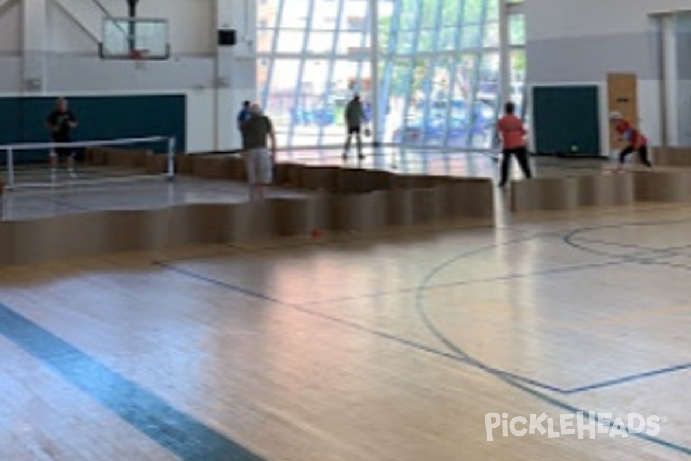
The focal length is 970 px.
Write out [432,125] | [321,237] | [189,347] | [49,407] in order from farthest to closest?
[432,125], [321,237], [189,347], [49,407]

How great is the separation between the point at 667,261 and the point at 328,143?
24.3 m

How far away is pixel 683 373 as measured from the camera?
5.38m

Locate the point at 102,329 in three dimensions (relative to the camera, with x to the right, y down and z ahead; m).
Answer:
(-1.73, 0.70, 6.88)

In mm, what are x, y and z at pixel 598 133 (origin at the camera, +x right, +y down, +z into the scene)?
(6347, -2419, 24312)

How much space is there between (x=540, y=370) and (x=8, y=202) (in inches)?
480

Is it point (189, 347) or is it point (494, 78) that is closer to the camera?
point (189, 347)

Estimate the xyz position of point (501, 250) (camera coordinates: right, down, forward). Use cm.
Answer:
(165, 21, 1025)

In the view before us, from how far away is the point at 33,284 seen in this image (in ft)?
28.6

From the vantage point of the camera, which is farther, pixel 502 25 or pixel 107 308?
pixel 502 25

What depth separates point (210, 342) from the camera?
6.42m

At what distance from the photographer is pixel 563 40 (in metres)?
25.0

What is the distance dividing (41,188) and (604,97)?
44.8ft

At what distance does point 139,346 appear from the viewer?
6.34m

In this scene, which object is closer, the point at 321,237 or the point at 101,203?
the point at 321,237

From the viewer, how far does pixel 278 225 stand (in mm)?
11711

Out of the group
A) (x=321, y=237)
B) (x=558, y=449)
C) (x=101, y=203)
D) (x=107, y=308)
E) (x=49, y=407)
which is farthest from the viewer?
(x=101, y=203)

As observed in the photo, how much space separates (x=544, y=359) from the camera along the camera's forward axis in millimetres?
5762

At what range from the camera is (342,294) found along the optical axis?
8078 millimetres

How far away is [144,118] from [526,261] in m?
19.6

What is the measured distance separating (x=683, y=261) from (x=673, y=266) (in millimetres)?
357

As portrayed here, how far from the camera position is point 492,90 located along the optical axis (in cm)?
2875

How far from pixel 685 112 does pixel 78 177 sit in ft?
45.7
